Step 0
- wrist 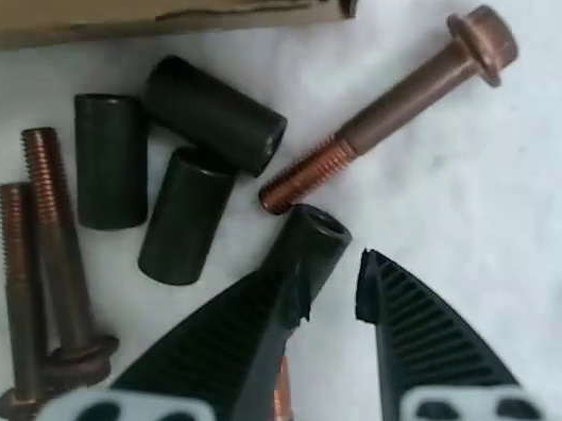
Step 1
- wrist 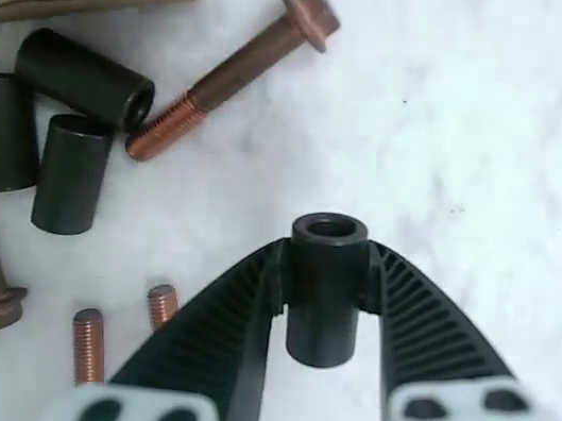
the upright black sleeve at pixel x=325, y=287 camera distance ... 0.119 m.
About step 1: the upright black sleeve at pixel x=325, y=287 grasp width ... 0.019 m.
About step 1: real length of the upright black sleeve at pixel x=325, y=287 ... 0.041 m.
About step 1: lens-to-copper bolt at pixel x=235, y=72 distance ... 0.136 m.
